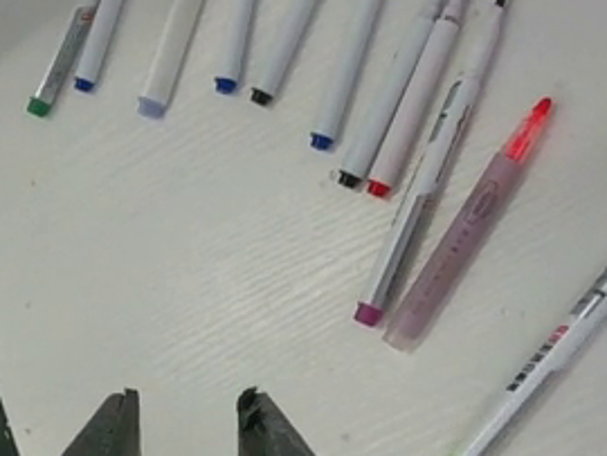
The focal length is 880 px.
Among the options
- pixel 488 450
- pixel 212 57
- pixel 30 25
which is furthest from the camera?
pixel 30 25

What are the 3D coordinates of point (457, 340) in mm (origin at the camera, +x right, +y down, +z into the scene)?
(57, 42, 332)

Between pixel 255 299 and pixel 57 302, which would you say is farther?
pixel 57 302

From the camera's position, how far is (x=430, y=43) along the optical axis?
0.35m

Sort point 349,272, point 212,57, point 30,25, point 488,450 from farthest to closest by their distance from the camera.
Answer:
point 30,25 > point 212,57 > point 349,272 > point 488,450

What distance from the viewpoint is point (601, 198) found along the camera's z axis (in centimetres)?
32.4

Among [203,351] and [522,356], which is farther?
[203,351]

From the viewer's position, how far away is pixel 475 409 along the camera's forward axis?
32.6 centimetres

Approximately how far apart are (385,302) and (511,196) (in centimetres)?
6.0

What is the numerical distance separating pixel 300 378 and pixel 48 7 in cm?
22.2

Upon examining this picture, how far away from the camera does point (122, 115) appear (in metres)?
0.40

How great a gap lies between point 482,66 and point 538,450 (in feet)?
0.47

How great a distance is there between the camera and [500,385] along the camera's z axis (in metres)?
0.33

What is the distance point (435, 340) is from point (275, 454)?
23.2 cm

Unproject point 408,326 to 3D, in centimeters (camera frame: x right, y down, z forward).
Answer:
(3.9, 3.7, 33.3)

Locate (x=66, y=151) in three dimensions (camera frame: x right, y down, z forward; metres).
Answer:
(-0.112, -0.036, 0.410)

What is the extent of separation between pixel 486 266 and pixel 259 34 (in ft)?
0.45

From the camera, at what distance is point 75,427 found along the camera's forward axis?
0.39 meters

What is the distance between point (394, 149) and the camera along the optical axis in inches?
13.69

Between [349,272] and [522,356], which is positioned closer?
[522,356]

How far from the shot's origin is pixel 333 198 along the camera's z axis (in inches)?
14.12

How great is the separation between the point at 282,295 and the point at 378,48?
0.347 feet

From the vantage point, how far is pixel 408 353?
1.107 feet
